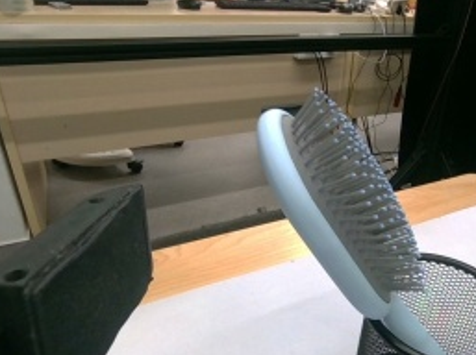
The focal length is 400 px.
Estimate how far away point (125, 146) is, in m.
1.324
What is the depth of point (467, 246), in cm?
43.6
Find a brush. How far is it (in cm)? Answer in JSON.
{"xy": [328, 183], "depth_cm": 16.2}
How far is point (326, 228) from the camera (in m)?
0.161
